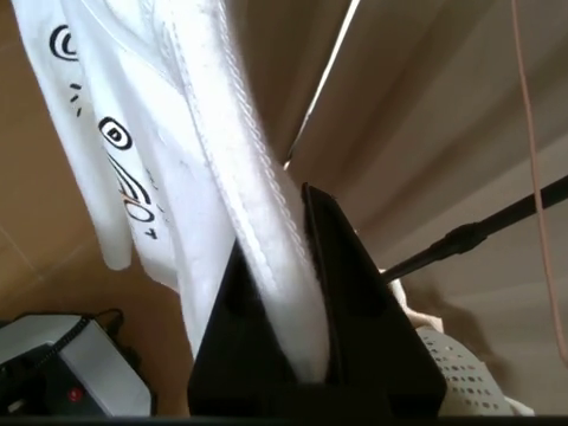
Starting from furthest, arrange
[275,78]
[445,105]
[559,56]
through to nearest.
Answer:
[275,78], [445,105], [559,56]

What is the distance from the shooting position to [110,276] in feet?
3.911

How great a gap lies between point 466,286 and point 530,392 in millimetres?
422

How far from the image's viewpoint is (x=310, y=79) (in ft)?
3.081

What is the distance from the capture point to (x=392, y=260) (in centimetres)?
122.3

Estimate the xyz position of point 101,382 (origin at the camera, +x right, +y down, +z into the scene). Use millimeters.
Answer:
(-430, 400, 872)

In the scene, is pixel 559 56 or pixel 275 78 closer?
pixel 559 56

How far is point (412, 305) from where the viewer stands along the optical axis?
4.428ft

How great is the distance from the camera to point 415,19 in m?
0.683

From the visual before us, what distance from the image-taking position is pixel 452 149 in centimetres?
82.8

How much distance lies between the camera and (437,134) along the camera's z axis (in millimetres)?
818

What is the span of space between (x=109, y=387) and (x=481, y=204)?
91.9cm

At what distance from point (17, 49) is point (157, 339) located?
124.2cm

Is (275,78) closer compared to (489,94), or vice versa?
(489,94)

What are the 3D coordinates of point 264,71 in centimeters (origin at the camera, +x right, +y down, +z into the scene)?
(-5.5, -39.7, 106.6)

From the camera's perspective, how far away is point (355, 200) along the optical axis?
1164mm

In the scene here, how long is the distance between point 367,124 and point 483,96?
1.030 feet

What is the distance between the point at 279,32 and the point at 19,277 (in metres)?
1.050

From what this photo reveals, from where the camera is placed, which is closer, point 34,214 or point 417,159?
point 417,159

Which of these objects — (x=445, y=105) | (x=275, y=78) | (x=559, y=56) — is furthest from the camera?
(x=275, y=78)

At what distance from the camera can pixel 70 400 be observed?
854 millimetres

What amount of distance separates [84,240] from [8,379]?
47.9 centimetres

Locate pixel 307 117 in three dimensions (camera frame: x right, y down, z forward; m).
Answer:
(0.062, -0.258, 1.038)
